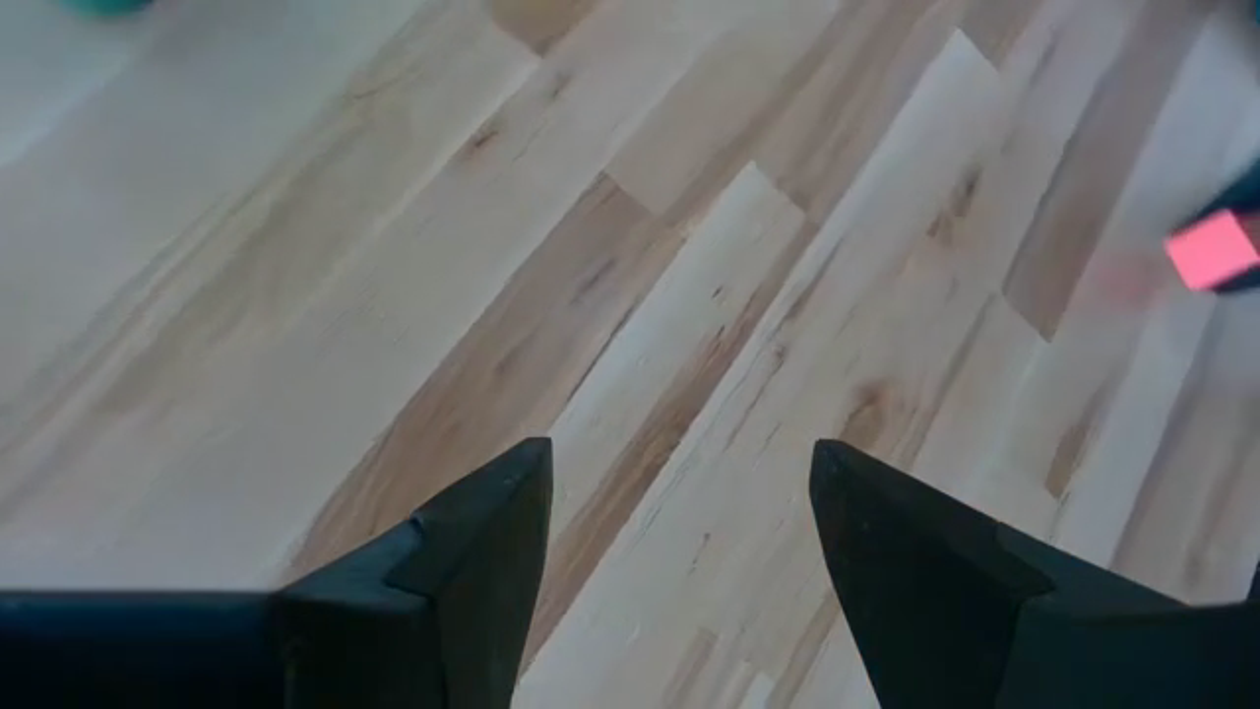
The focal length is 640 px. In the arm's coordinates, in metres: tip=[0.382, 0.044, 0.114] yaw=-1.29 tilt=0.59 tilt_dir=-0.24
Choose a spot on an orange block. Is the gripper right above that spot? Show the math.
Orange block: at (1213, 253)
Where the gripper would land: (551, 467)
Offset right in the picture ≈ 0.358 m
Offset up in the picture ≈ 0.112 m
Picture right, in the arm's axes = (cos(yaw), sin(yaw)) = (cos(-1.29), sin(-1.29)) = (0.277, -0.961)
Picture up, in the arm's axes = (-sin(yaw), cos(yaw)) = (0.961, 0.277)
Move = offset right × picture right + offset up × picture up = 0.358 × (0.277, -0.961) + 0.112 × (0.961, 0.277) = (0.207, -0.313) m
New position = tip + move = (0.382, 0.044) + (0.207, -0.313) = (0.589, -0.269) m
Length of the move = √(0.207² + (-0.313)²) = 0.375 m
Lined up (within 0.02 m)? 0.375 ≥ 0.02, so no
